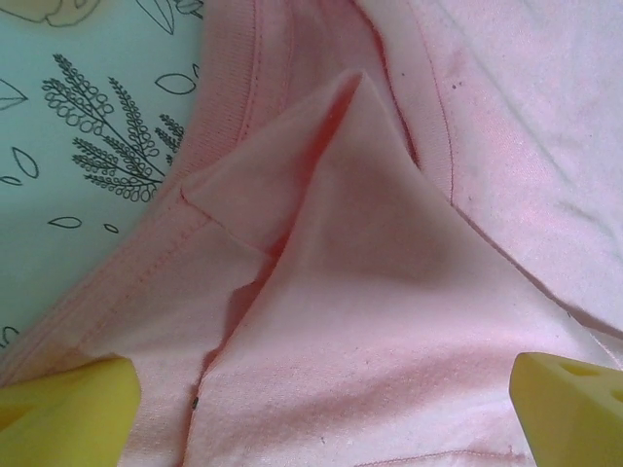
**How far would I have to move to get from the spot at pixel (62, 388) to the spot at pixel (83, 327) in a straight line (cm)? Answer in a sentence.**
It comes to 1.6 cm.

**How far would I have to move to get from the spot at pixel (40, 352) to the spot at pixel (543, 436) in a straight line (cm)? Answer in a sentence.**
It comes to 11.4 cm.

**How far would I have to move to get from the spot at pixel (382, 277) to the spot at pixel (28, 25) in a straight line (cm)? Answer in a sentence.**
It comes to 10.6 cm.

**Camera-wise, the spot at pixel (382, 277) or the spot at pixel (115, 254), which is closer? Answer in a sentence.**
I'd say the spot at pixel (115, 254).

